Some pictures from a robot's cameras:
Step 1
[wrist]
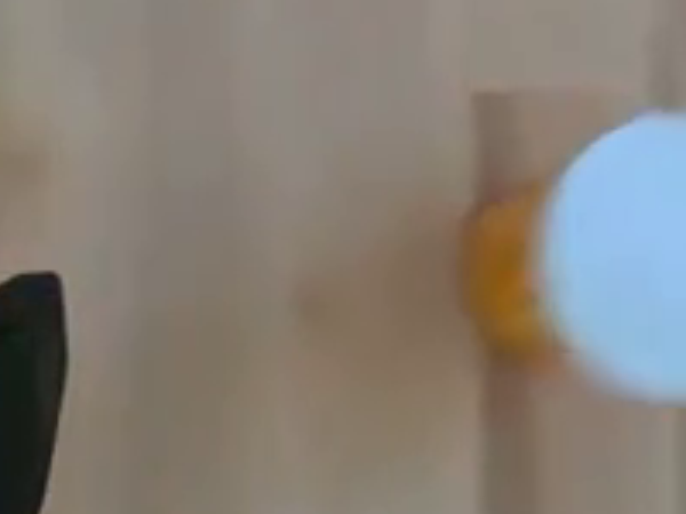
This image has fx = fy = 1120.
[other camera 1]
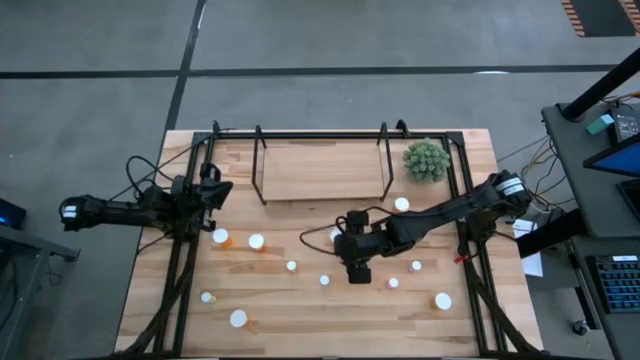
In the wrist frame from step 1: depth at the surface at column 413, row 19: 23.8 cm
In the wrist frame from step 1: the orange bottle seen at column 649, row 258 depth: 17.3 cm
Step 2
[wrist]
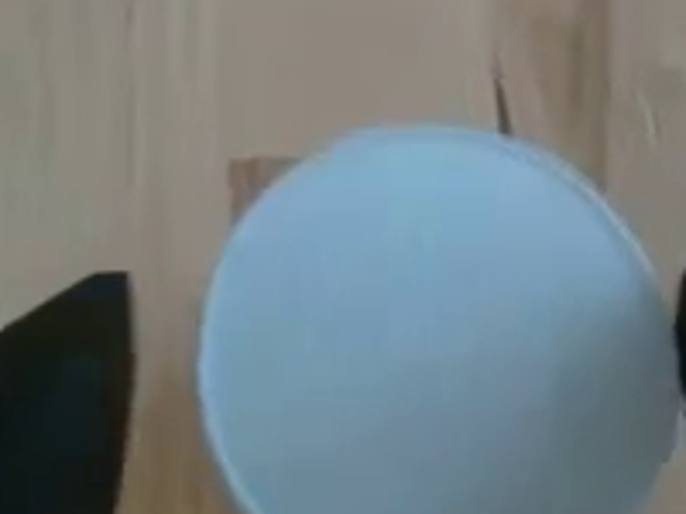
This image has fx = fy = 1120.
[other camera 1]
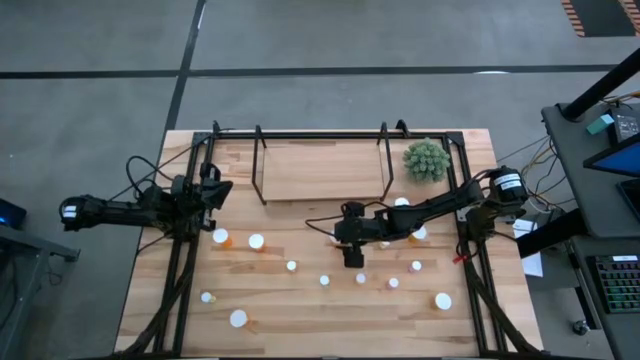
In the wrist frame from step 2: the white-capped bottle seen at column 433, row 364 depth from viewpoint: 10.2 cm
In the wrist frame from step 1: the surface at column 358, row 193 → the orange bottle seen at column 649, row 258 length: 7.6 cm
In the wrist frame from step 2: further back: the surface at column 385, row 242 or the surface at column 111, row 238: The surface at column 111, row 238
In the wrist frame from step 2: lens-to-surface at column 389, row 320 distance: 10.2 cm
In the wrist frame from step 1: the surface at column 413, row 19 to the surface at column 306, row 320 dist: 6.8 cm
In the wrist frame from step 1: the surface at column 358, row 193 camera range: 23.4 cm
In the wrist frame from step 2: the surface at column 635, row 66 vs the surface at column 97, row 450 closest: The surface at column 97, row 450
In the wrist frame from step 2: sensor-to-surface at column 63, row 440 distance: 8.5 cm
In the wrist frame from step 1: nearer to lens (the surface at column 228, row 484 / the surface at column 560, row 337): The surface at column 560, row 337
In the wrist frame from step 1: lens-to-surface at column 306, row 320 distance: 23.1 cm
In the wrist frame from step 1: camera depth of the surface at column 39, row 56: 22.6 cm
